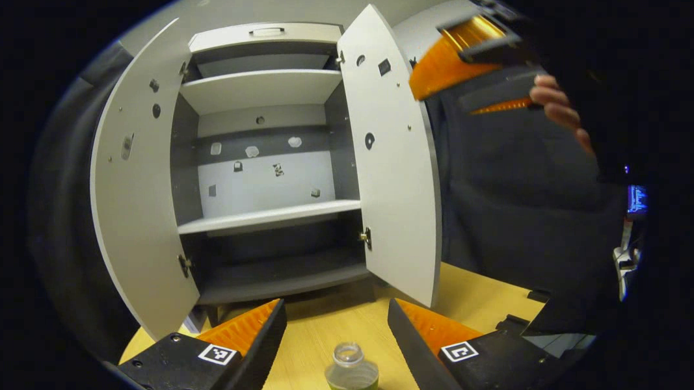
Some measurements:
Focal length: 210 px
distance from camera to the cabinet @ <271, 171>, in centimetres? 68.1
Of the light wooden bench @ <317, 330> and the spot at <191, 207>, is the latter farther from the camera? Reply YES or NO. YES
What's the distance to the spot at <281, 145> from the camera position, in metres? 0.693
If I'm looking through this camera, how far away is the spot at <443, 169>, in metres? 1.015
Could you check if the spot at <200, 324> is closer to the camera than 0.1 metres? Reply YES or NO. NO
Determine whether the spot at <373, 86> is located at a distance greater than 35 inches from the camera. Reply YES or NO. NO
